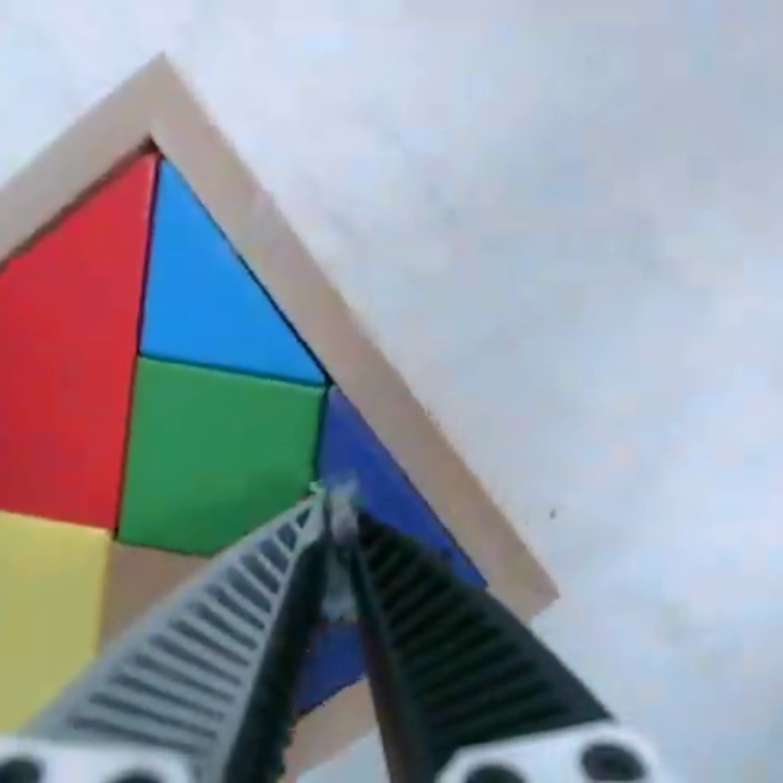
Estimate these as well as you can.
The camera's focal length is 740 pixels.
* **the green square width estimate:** 3.3 cm.
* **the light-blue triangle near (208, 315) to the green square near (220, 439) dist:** 2.2 cm.
